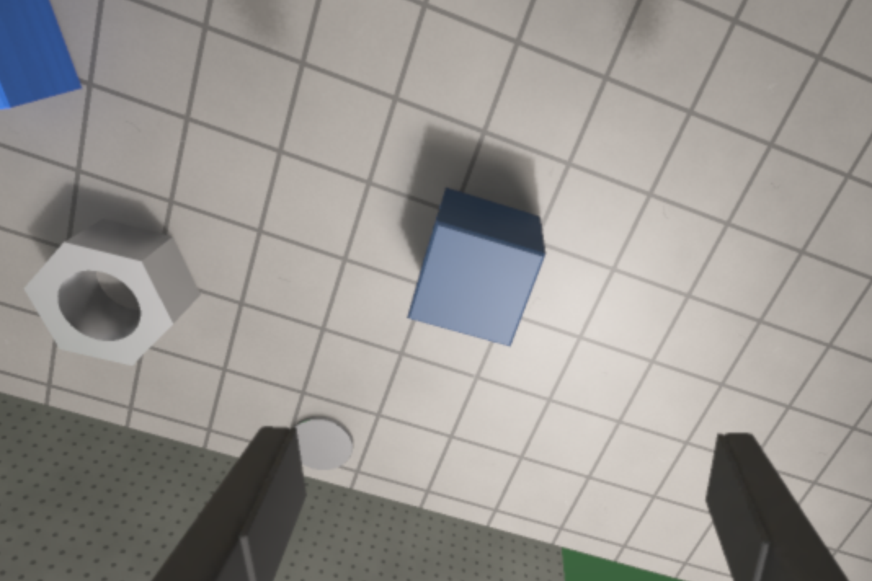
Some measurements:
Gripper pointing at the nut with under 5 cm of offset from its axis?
no

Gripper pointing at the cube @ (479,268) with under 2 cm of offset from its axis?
yes

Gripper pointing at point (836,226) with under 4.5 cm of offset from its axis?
no

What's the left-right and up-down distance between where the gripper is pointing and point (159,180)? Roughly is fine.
It needs 9 cm left and 2 cm up.

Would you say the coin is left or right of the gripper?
Left, that's it.

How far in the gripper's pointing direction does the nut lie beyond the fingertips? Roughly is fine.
8 cm in the pointing direction.

